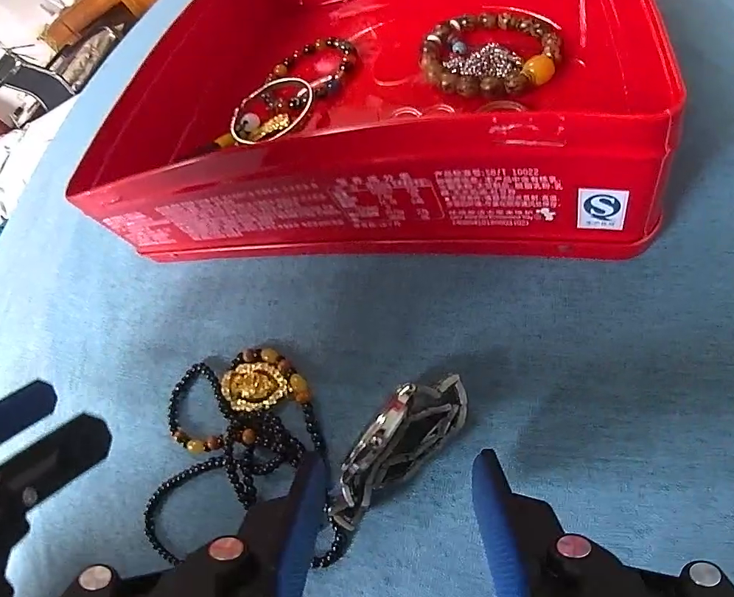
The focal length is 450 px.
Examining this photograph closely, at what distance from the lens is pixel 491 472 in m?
0.10

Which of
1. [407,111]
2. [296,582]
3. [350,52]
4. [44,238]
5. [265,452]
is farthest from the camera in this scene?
[44,238]

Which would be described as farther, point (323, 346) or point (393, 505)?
point (323, 346)

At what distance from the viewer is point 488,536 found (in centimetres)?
8.9

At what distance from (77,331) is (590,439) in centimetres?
27.5

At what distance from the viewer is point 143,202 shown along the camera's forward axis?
6.55 inches

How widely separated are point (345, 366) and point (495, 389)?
0.05 metres

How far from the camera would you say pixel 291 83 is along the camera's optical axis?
23.8 centimetres

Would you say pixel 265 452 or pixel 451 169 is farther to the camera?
pixel 265 452

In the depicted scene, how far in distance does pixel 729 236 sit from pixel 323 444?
0.17m

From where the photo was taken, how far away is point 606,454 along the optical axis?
0.11 meters

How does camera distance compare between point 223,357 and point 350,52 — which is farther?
point 350,52

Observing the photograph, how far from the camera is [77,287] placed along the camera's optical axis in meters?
0.26

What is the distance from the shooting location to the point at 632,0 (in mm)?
125

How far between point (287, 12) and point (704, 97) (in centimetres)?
28.9

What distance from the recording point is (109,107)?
1.272 feet

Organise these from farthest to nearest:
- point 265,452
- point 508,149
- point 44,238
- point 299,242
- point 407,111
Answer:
point 44,238 → point 407,111 → point 299,242 → point 265,452 → point 508,149

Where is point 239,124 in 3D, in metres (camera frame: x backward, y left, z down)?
(-0.232, 0.071, -0.097)

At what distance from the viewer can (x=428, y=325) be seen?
0.15 metres

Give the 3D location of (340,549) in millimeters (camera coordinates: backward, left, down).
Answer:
(-130, 10, 80)

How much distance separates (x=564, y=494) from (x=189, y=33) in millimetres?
313

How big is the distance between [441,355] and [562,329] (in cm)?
4.1

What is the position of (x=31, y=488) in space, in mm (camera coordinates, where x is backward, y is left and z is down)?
(-99, 102, 52)
